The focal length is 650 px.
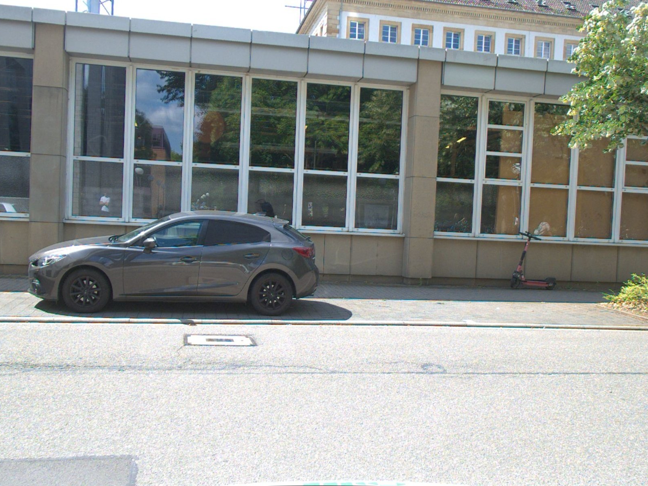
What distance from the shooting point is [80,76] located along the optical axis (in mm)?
13881

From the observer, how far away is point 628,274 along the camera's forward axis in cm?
1548

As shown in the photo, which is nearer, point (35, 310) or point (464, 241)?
point (35, 310)

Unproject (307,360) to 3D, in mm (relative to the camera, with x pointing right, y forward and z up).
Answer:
(-178, 7002, -1197)

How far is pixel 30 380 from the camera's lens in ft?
18.9

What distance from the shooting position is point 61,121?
12.6 meters

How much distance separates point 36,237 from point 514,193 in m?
10.3

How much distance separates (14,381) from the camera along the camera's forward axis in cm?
572

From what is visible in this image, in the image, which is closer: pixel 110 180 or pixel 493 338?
pixel 493 338

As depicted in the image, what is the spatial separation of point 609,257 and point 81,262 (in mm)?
11826

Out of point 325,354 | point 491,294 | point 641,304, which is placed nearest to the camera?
point 325,354

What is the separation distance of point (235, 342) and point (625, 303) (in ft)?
26.1

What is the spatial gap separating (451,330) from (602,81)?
497 centimetres

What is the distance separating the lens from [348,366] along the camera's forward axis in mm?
6808

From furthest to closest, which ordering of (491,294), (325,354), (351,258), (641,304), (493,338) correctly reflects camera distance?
(351,258) > (491,294) > (641,304) > (493,338) > (325,354)

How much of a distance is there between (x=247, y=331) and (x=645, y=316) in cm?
702

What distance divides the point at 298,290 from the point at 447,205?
6884 mm

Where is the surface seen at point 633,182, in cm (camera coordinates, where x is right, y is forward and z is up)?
(742, 1572, 137)

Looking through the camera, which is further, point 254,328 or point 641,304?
point 641,304

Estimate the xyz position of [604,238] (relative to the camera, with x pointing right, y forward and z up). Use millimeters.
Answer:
(6619, 15487, 108)

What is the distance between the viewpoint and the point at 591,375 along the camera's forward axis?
22.5 ft

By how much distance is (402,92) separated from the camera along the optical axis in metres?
14.6

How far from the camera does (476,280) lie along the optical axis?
14801 mm
